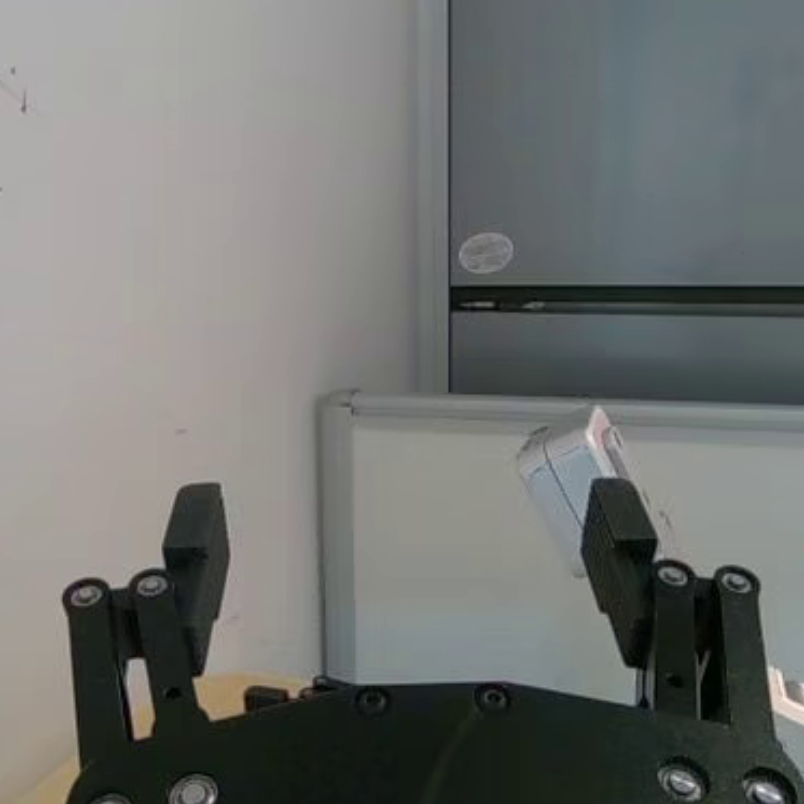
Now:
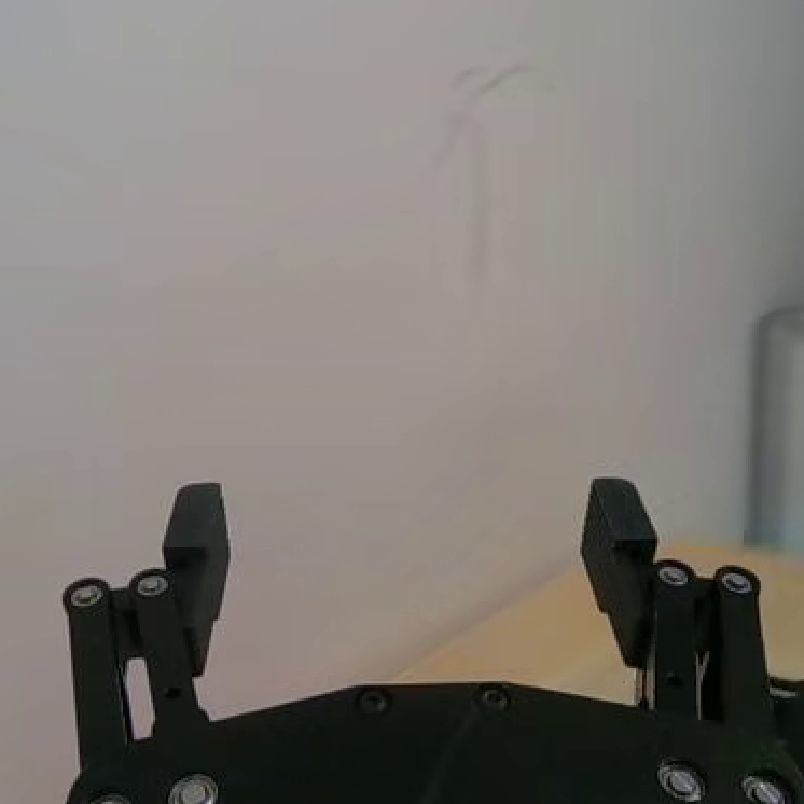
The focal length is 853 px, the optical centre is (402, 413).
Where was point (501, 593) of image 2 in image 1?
hidden
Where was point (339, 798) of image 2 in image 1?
on the gripper
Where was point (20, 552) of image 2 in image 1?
out of view
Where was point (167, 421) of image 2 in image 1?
out of view
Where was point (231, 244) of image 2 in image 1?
out of view
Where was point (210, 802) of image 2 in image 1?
on the gripper
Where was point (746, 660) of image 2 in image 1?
on the gripper
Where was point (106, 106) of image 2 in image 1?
out of view
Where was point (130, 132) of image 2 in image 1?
out of view
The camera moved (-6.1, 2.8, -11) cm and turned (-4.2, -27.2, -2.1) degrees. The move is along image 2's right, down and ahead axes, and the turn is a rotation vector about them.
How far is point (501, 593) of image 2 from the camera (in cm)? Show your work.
In image 1: hidden, so can't triangulate
Depth ≈ 68.2 cm
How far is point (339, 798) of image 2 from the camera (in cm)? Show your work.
In image 1: it moves with the camera, so can't triangulate
Depth ≈ 10.6 cm
